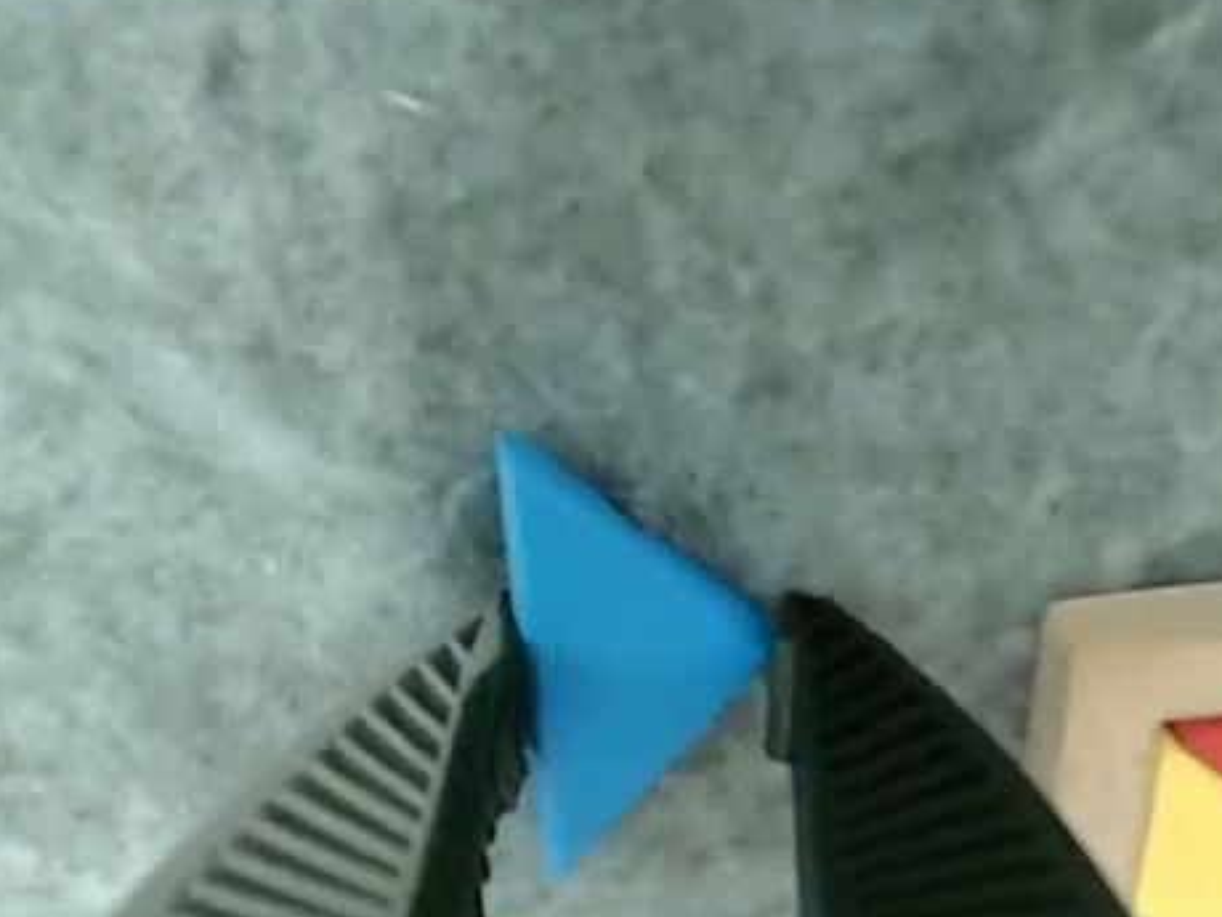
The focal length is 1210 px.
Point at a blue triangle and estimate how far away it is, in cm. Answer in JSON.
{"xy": [644, 644], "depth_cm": 10.9}
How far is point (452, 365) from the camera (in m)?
0.106
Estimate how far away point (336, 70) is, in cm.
9.4
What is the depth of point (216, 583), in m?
0.106
